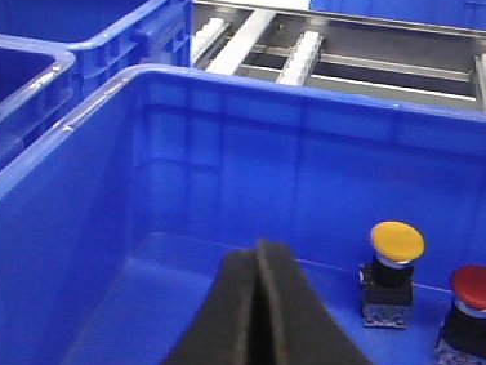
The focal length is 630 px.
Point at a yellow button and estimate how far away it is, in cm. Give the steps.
Pixel: (396, 239)
Edge pixels: (371, 241), (423, 241)
Size in the image = 423 - 371 = 52 px
Physical size ≈ 3.4 cm
Depth = focal length * physical size / size in the image = 630 * 3.4 / 52 = 41.2 cm
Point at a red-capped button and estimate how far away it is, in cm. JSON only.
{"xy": [478, 286], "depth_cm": 39.3}
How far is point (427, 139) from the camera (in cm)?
43.5
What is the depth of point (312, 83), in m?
0.974
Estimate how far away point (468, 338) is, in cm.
40.1
